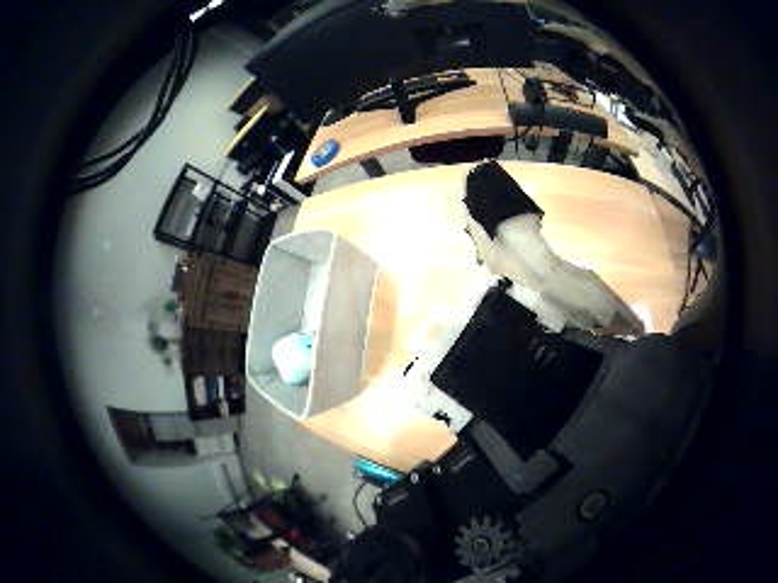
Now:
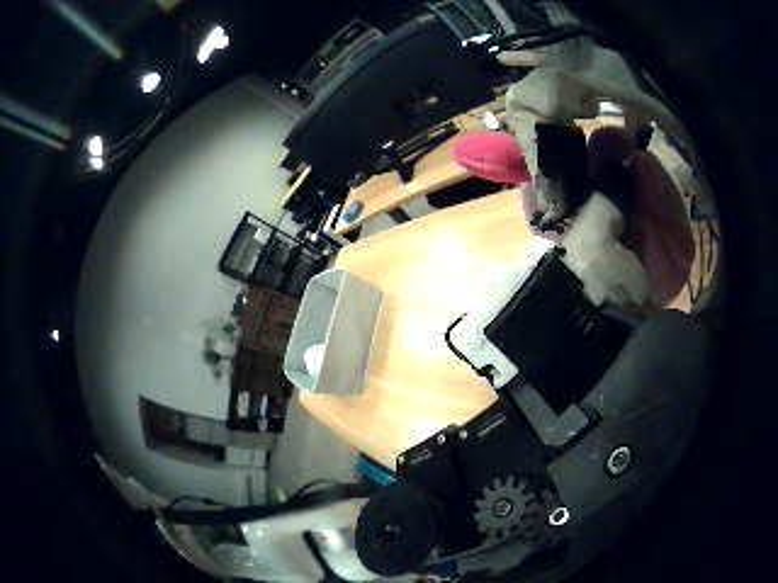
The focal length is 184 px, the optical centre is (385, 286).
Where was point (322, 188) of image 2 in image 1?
[275, 132]
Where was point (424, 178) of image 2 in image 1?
[428, 123]
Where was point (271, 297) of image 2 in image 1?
[213, 264]
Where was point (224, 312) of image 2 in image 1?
[164, 287]
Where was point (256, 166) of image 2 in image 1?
[199, 110]
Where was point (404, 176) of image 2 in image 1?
[405, 115]
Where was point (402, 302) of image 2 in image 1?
[406, 277]
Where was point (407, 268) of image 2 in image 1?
[409, 232]
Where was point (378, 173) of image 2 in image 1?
[363, 110]
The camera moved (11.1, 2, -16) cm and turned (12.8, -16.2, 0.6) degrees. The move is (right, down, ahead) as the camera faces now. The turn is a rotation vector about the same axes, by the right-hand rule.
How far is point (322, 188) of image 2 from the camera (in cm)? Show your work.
Match in image 1: (275, 132)
Lens distortion: too large to triangulate
Depth ≈ 244.6 cm
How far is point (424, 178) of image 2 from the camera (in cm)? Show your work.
Match in image 1: (428, 123)
Lens distortion: too large to triangulate
Depth ≈ 60.2 cm
